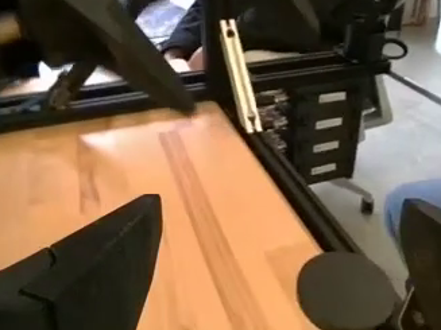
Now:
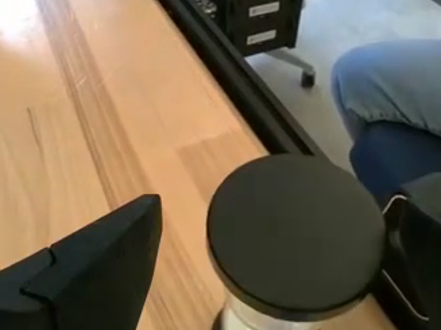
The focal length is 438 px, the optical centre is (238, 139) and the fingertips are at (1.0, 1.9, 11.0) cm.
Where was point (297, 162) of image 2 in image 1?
[347, 252]
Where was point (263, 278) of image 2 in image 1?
[328, 308]
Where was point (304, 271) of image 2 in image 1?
[349, 307]
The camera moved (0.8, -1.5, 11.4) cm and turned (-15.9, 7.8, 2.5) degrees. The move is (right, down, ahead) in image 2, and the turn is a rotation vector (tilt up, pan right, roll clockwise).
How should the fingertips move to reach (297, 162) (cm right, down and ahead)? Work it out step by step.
In image 1: (347, 252)
Lens distortion: small
Without the rotation = (347, 252) rotated by (15.9, -7.8, -2.5) degrees = (285, 123)
Disparity in y = 123 - 162 = -39 px
Pixels from centre = 123 - 139 = -16 px
Depth = (focal length * move down - pixels from centre * move ahead) / disparity = (438 * (-1.5) - (-16) * 11.4) / (-39) = (-657 - (-182.4)) / (-39) = -474.6 / (-39) = 12.2 cm
Right of the camera = (x - centre x) * depth / focal length = (297 - 238) * 12.2 / 438 = 1.6 cm
Down from the camera = (y - centre y) * depth / focal length = (162 - 139) * 12.2 / 438 = 0.6 cm
From the fingertips = (right, down, depth) - fingertips = (1.6, 0.6, 12.2) - (1.0, 1.9, 11.0) = (0.6, -1.3, 1.2) cm
Between the fingers? no
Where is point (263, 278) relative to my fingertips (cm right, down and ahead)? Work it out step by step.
In image 1: (328, 308)
Lens distortion: small
Without the rotation = (328, 308) rotated by (15.9, -7.8, -2.5) degrees = (267, 175)
Disparity in y = 175 - 278 = -103 px
Pixels from centre = 175 - 139 = 36 px
Depth = (focal length * move down - pixels from centre * move ahead) / disparity = (438 * (-1.5) - 36 * 11.4) / (-103) = (-657 - 410.4) / (-103) = -1067.4 / (-103) = 10.4 cm
Right of the camera = (x - centre x) * depth / focal length = (263 - 238) * 10.4 / 438 = 0.6 cm
Down from the camera = (y - centre y) * depth / focal length = (278 - 139) * 10.4 / 438 = 3.3 cm
From the fingertips = (right, down, depth) - fingertips = (0.6, 3.3, 10.4) - (1.0, 1.9, 11.0) = (-0.4, 1.4, -0.6) cm
Between the fingers? maybe
